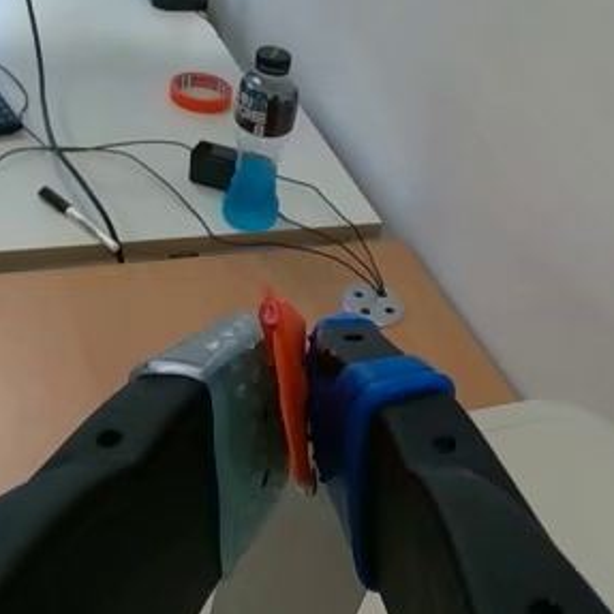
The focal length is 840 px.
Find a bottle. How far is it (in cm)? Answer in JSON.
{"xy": [268, 97], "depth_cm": 91.1}
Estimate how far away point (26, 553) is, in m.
0.070
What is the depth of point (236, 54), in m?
1.456
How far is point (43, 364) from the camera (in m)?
0.808
